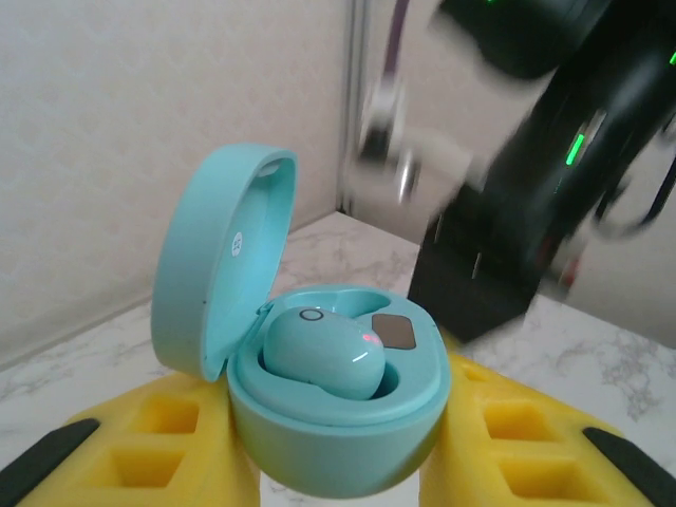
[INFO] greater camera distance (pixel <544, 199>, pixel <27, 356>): Pixel <27, 356>.
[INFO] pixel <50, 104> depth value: 45 centimetres.
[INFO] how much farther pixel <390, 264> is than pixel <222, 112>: 11 centimetres.
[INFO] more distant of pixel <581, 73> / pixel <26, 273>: Pixel <26, 273>.
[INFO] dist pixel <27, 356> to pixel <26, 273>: 11 centimetres.
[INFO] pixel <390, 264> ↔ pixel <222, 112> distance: 38 centimetres.
